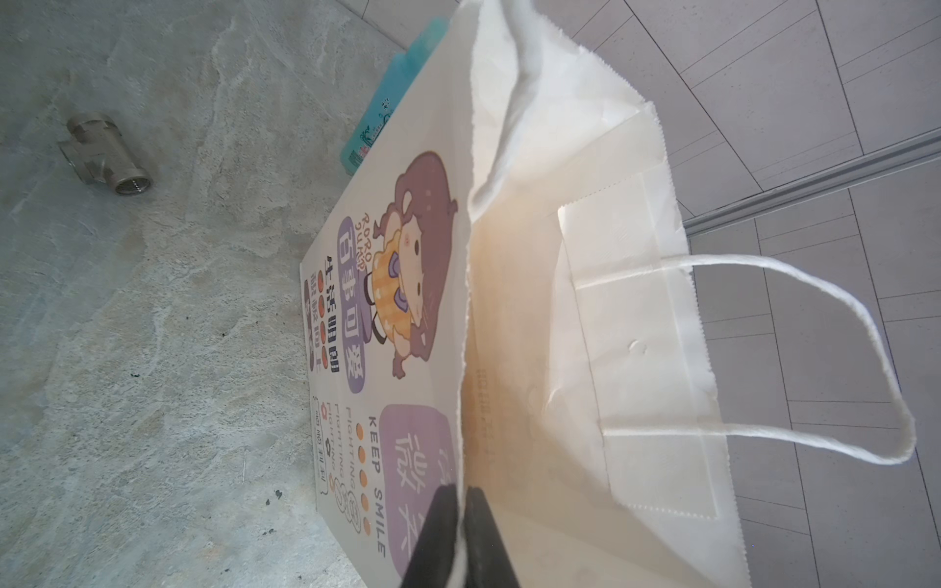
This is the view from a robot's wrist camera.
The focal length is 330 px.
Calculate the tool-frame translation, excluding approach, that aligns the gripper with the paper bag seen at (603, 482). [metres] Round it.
0.09 to the right, then 0.09 down
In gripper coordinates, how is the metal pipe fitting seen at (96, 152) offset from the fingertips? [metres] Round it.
0.25 to the left, then 0.08 up, then 0.20 forward
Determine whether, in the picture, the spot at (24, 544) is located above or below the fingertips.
below
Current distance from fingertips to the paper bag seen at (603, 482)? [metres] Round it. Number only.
0.15
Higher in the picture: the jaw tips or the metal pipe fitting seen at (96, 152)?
the metal pipe fitting seen at (96, 152)
